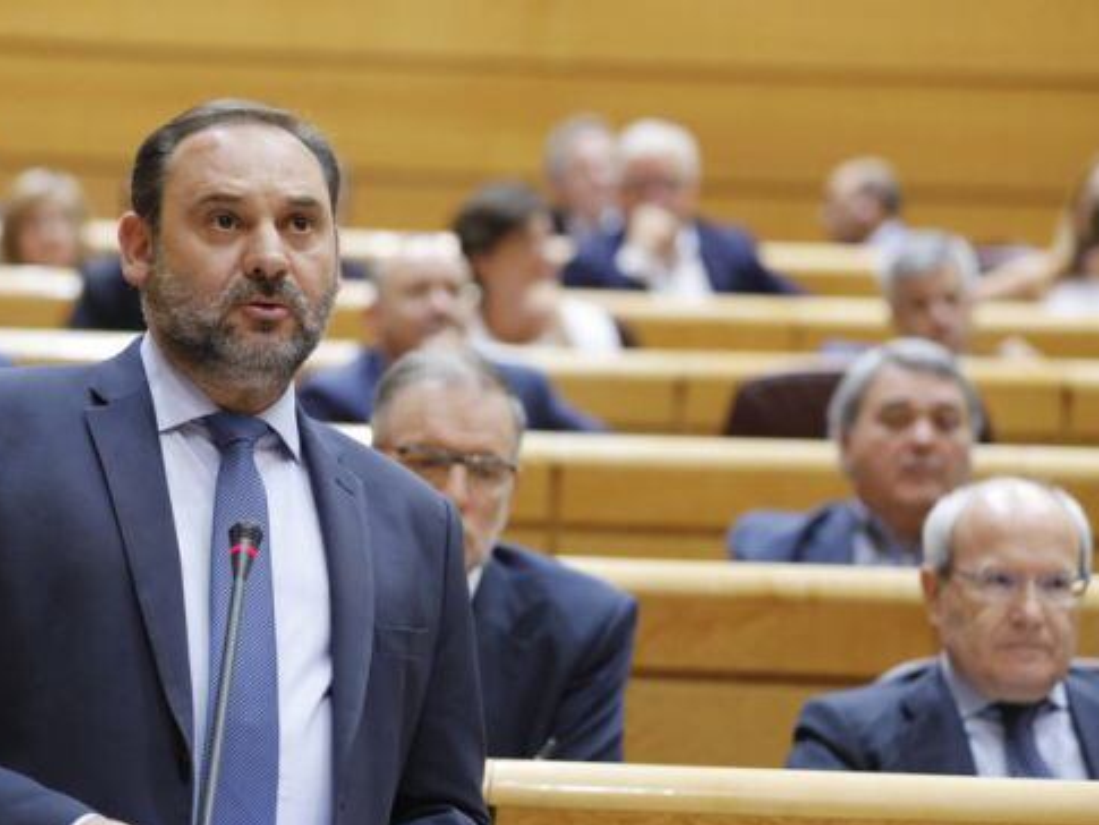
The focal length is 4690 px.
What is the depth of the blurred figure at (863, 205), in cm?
1432.8
